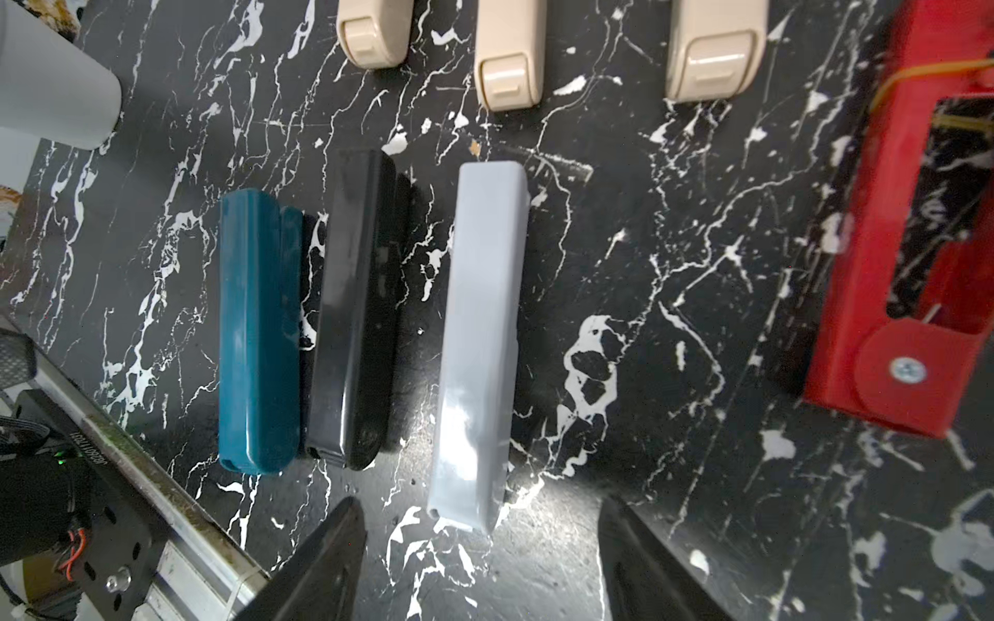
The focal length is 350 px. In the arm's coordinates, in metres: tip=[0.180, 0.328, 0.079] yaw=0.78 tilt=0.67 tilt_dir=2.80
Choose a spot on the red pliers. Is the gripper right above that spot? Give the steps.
Red pliers: at (854, 300)
Going straight down, the gripper lands at: (534, 453)
Offset right in the picture ≈ 0.109 m
Offset up in the picture ≈ 0.057 m
Picture right, in the arm's axes = (cos(yaw), sin(yaw)) = (cos(0.78), sin(0.78)) = (0.711, 0.703)
Picture up, in the arm's axes = (-sin(yaw), cos(yaw)) = (-0.703, 0.711)
Move = offset right × picture right + offset up × picture up = 0.109 × (0.711, 0.703) + 0.057 × (-0.703, 0.711) = (0.037, 0.117) m
Target = tip + move = (0.180, 0.328) + (0.037, 0.117) = (0.217, 0.445) m
Distance to move = √(0.037² + 0.117²) = 0.123 m
Lined up (within 0.02 m)? 0.123 ≥ 0.02, so no
